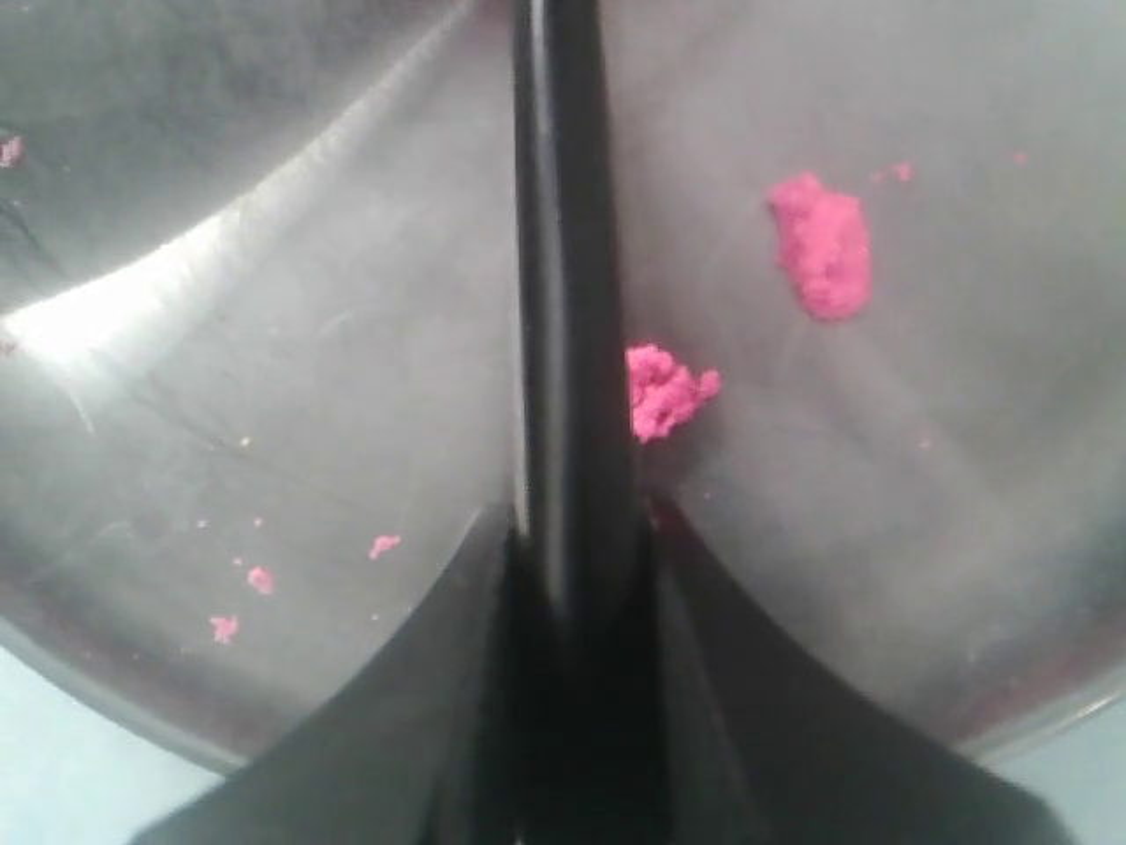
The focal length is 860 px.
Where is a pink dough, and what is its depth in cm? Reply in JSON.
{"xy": [822, 227], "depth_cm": 13.4}
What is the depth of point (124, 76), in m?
0.135
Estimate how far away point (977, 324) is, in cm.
12.9
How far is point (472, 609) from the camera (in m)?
0.096
